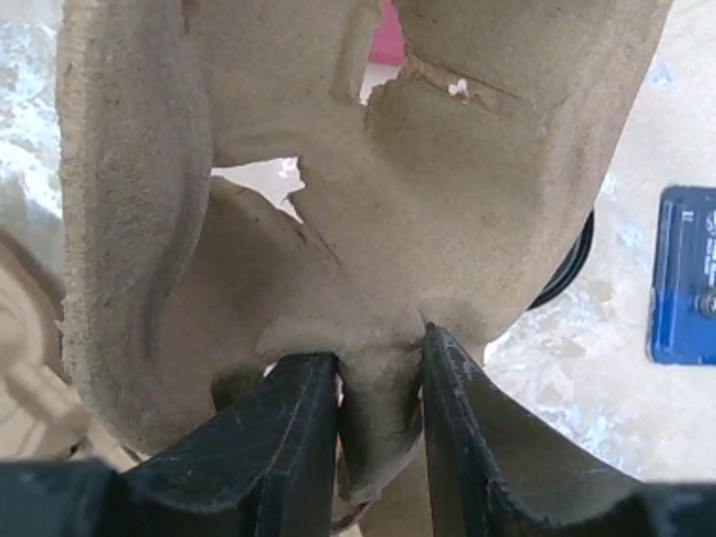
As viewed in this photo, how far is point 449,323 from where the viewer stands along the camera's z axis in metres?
0.141

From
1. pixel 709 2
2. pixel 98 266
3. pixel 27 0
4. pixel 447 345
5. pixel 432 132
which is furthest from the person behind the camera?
pixel 709 2

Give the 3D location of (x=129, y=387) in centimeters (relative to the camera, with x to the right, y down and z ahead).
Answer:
(-3.0, 1.6, 9.9)

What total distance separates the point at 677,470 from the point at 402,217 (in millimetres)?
360

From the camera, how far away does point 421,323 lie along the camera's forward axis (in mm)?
138

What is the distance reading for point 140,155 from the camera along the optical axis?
0.286 feet

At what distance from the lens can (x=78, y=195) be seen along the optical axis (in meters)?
0.084

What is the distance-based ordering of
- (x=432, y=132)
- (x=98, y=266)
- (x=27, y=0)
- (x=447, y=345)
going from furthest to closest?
1. (x=27, y=0)
2. (x=432, y=132)
3. (x=447, y=345)
4. (x=98, y=266)

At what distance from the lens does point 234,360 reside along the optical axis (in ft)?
0.409

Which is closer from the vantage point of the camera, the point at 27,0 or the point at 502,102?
the point at 502,102

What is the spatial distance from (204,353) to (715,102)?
393 mm

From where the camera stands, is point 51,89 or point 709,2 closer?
point 51,89

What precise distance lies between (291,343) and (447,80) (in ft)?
0.203

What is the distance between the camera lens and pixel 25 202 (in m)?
0.374

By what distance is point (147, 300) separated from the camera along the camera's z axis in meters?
0.099

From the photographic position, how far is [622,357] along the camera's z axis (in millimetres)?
424

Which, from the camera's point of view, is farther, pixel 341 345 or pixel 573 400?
pixel 573 400

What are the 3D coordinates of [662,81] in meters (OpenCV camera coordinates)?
(0.173, -0.106, 0.412)

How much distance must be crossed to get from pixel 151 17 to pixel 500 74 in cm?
7.9

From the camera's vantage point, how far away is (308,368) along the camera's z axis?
118 millimetres

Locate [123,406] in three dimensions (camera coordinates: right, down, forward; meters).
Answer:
(-0.031, 0.018, 0.099)

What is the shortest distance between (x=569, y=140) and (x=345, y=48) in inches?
1.85

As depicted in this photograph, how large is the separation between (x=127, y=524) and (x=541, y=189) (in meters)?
0.113
